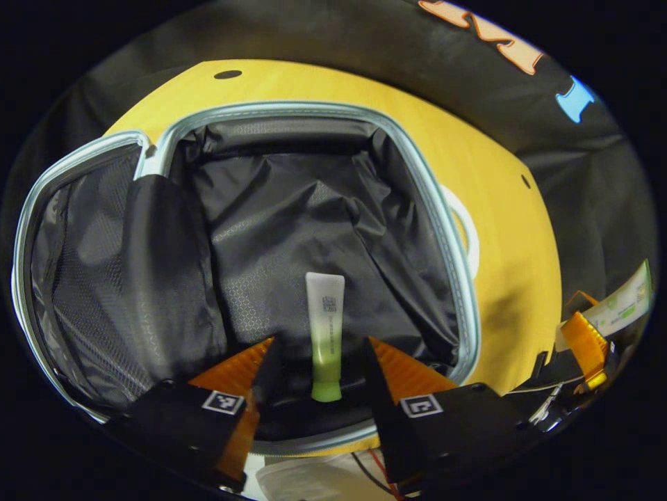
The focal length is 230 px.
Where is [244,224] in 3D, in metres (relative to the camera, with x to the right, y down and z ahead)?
(-0.080, -0.027, 0.187)

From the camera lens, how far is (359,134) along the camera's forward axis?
21.5 cm

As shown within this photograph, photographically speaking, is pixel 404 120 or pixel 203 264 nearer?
pixel 203 264

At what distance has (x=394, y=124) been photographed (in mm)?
197

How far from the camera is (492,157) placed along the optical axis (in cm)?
44.1

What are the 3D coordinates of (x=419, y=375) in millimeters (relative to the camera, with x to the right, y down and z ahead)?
(43, 70, 89)

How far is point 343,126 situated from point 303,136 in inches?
1.77

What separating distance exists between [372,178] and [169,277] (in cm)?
22.9

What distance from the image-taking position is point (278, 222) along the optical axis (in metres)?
0.20

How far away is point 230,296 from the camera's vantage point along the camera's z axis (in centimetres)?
17.3

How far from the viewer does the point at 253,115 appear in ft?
0.53

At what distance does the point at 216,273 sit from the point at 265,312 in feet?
0.19

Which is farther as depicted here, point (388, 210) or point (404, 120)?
point (404, 120)

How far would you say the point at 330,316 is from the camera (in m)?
0.17

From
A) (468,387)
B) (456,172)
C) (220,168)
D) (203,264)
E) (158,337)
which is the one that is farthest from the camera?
(456,172)

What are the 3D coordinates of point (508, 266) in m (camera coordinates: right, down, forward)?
(0.339, 0.034, 0.332)

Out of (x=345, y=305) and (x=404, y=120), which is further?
(x=404, y=120)

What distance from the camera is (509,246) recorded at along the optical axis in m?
0.35

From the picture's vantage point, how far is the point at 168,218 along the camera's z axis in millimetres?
120

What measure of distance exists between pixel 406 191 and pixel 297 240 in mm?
120

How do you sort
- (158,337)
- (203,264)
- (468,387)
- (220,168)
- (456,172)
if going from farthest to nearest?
(456,172), (220,168), (203,264), (158,337), (468,387)

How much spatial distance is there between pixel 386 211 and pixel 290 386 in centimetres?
22.3

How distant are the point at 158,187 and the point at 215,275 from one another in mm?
98
